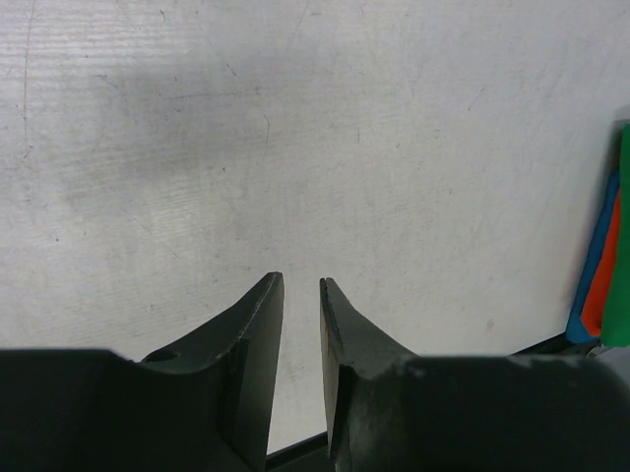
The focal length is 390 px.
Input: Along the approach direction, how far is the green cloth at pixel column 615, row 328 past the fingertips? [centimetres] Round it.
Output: 11 centimetres
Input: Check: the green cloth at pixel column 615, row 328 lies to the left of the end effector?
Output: no
